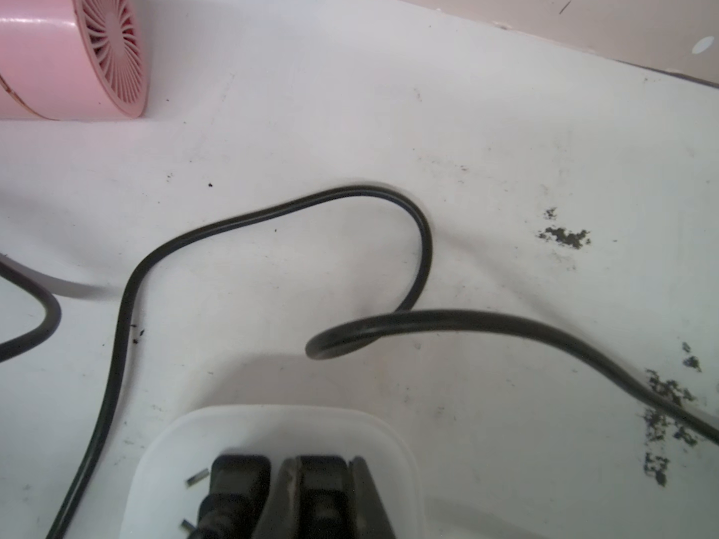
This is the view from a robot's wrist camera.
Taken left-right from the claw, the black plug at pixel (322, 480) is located 0.1cm left.
